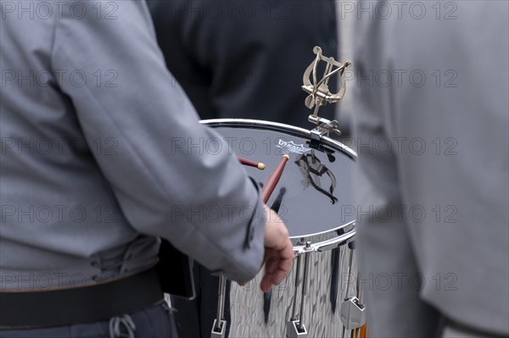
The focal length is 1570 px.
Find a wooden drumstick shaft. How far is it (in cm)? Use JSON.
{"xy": [274, 179], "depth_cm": 234.1}
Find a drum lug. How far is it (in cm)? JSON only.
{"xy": [353, 313], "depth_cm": 234.0}
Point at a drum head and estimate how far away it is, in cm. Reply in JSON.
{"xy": [300, 177], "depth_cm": 243.0}
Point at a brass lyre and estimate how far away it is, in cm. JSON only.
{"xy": [322, 91], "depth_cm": 245.4}
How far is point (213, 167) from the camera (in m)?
1.913
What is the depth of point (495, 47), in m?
1.737
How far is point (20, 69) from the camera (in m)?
1.875
